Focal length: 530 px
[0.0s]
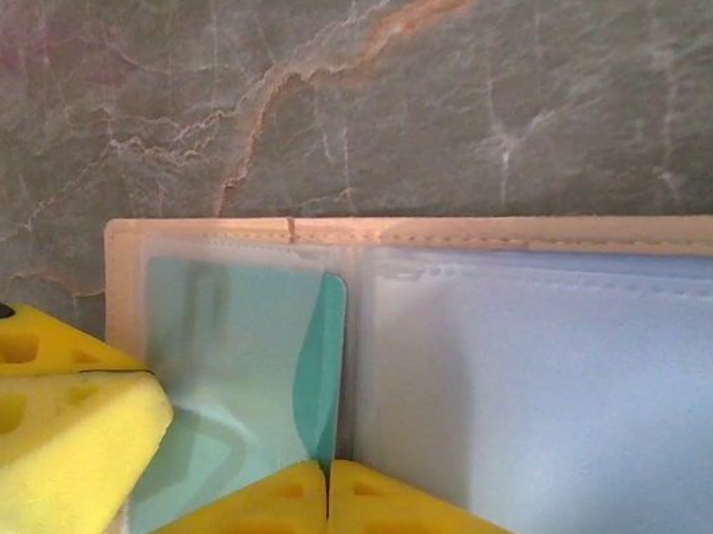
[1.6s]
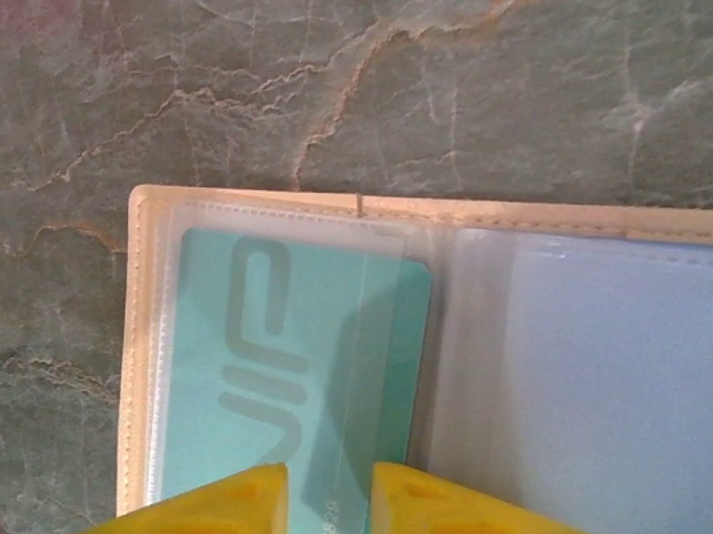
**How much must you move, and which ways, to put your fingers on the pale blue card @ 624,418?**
Right: 4.2 centimeters, then up: 2.3 centimeters, then back: 0.8 centimeters.

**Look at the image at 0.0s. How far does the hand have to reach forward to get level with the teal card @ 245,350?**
About 2.3 centimeters.

